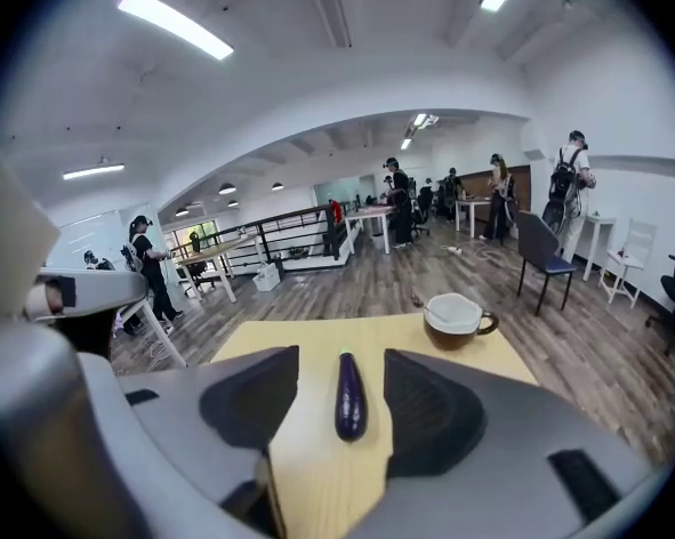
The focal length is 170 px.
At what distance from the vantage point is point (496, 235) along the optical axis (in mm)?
2766

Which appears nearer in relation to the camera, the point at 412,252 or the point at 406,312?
the point at 406,312

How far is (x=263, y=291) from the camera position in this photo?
254.8cm

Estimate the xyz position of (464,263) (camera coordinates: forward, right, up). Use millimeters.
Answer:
(2128, 1821, 80)

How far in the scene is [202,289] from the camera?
3272mm

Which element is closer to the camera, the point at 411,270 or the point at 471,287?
the point at 471,287

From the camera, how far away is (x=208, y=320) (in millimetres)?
2053

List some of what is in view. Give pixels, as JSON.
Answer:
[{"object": "cup", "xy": [456, 318]}, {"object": "eggplant", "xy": [350, 397]}]

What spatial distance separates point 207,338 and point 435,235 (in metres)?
4.59

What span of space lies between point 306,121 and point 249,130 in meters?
1.04

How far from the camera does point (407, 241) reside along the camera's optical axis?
3346 millimetres

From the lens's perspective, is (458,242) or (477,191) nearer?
(458,242)

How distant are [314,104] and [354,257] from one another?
264.4 cm

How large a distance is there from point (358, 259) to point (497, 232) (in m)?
3.01

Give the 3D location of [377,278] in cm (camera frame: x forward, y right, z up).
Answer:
(223.0, 52.8, -11.5)

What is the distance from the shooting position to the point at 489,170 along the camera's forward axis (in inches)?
126.83

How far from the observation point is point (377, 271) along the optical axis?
242.1cm

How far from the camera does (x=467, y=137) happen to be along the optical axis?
3.49m
